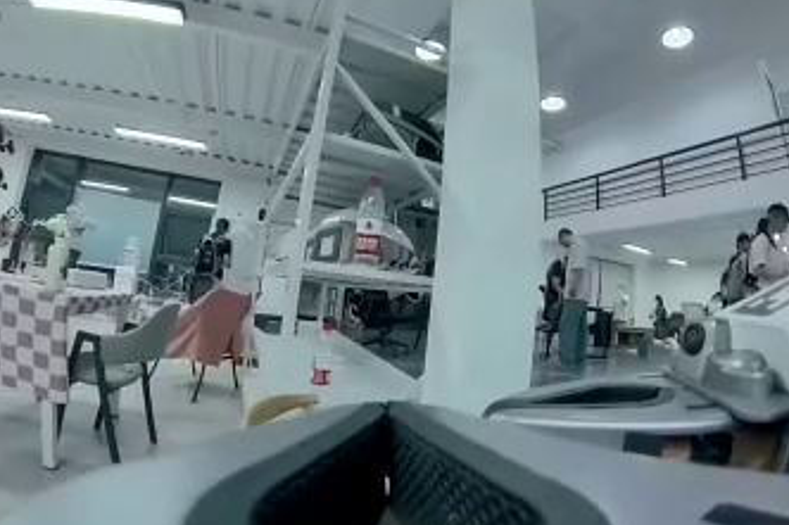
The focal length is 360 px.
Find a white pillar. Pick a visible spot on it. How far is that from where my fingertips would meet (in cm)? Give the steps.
Where the fingertips would meet: at (400, 399), depth ≈ 11.0 cm
White pillar: at (490, 207), depth ≈ 102.5 cm
Ahead = object depth - fingertip depth = 102.5 - 11.0 = 91.5 cm
Right of the fingertips ≈ 32.9 cm
Down from the fingertips ≈ -13.0 cm
Distance = √(ahead² + right² + down²) = √(91.5² + 32.9² + (-13.0)²) = 98.1 cm
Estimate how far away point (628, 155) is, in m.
6.193
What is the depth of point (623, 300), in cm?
670.2
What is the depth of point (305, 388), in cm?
108.5
